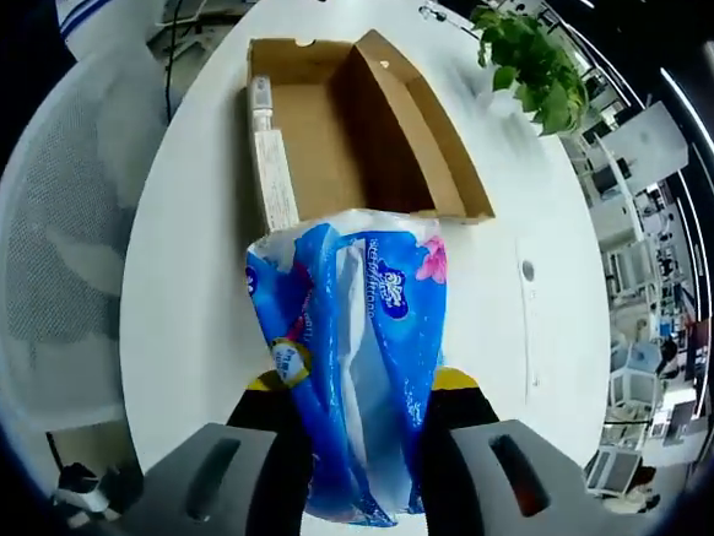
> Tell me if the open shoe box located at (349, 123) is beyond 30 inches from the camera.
No
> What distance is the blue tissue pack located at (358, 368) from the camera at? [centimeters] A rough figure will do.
Around 7 centimeters
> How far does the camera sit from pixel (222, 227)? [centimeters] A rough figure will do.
Around 25 centimeters
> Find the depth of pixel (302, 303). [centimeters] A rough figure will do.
Around 9 centimeters
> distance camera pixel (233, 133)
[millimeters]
Around 274 millimeters
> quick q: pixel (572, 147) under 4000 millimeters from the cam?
Yes
